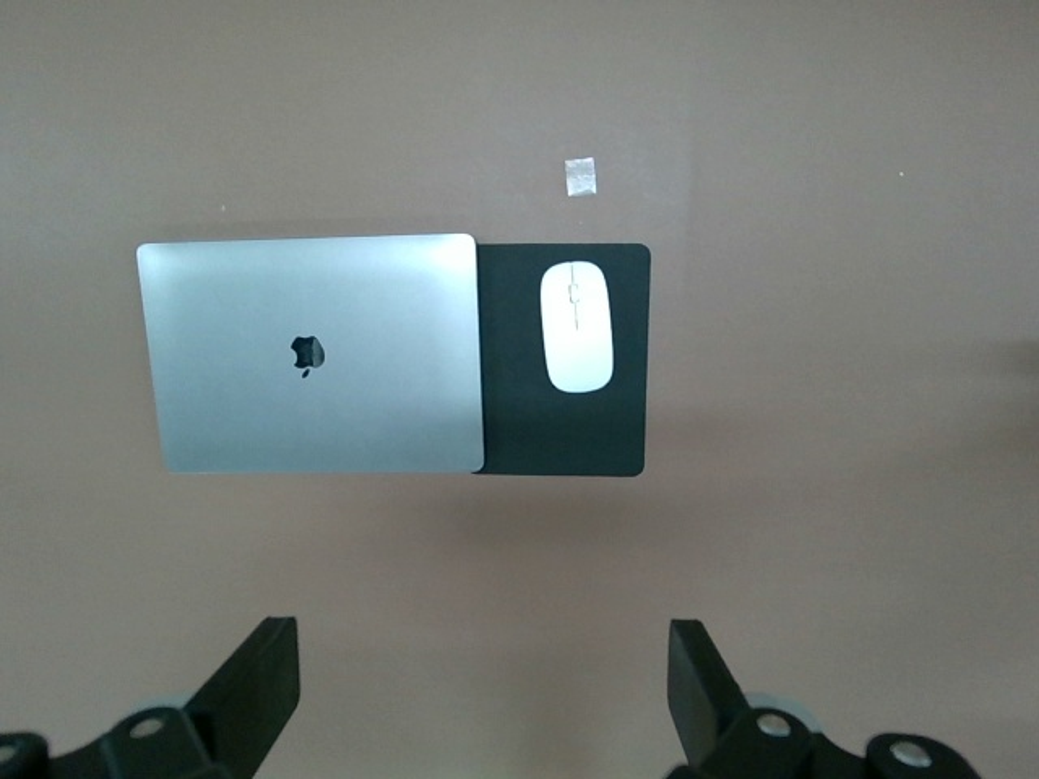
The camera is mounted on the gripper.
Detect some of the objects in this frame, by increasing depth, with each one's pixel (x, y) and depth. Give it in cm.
1. white tape piece: [580, 174], 52.8 cm
2. white computer mouse: [577, 323], 54.8 cm
3. silver laptop: [299, 354], 55.8 cm
4. black mouse pad: [530, 426], 56.9 cm

